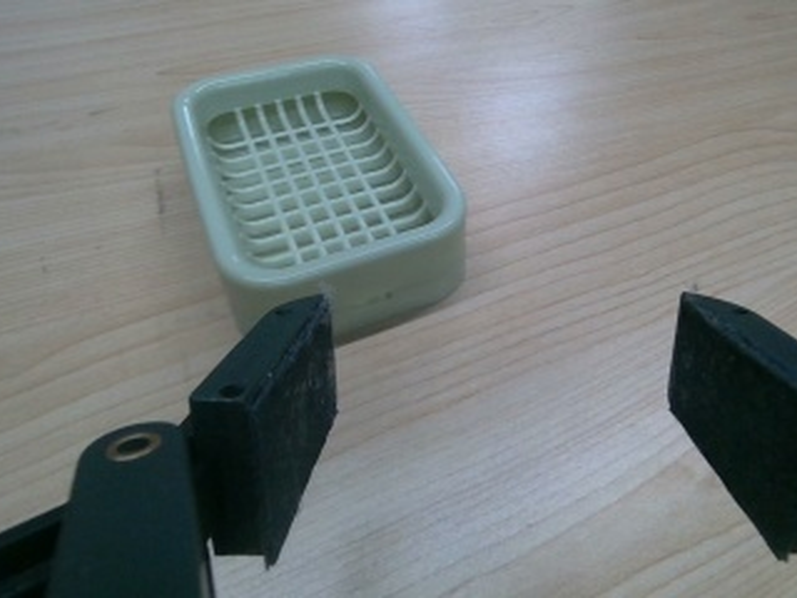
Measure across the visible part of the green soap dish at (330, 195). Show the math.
True size ≈ 8.0 cm
Edge pixels: (208, 230), (436, 158)
Size in the image = √((436 - 208)² + (230 - 158)²) = 239 px
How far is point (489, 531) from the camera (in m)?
0.150
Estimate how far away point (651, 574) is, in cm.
14.5
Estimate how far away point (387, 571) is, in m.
0.143
